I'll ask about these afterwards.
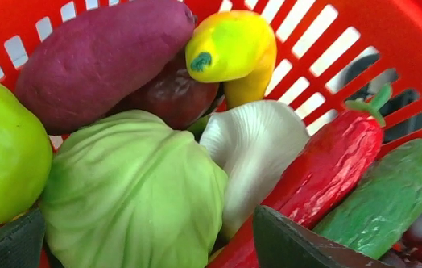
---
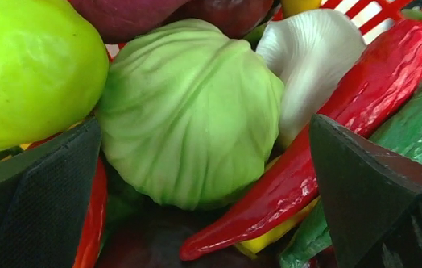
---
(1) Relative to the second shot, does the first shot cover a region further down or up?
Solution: up
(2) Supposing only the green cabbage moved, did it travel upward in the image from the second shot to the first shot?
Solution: no
